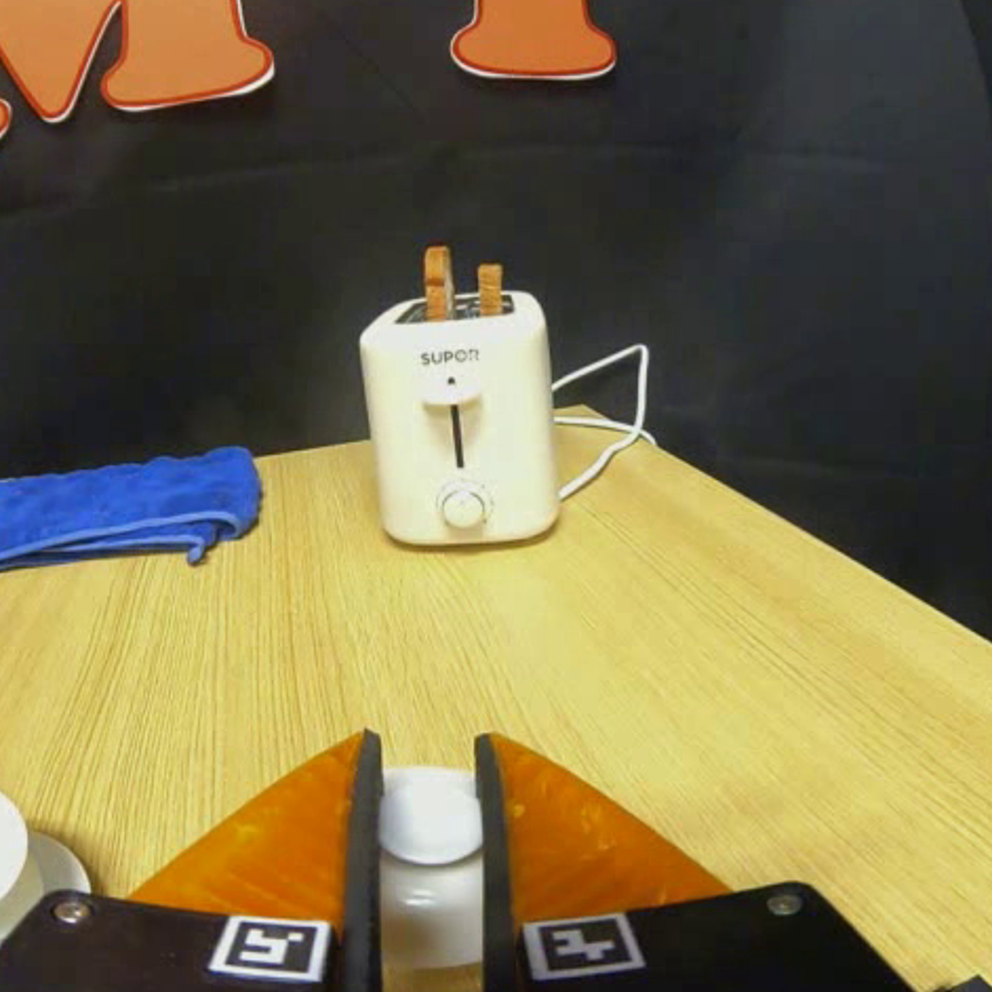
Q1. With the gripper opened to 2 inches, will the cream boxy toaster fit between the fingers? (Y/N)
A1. N

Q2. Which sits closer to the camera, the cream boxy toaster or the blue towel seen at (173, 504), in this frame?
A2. cream boxy toaster

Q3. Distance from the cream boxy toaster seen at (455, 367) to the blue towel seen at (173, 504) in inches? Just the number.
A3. 11.4

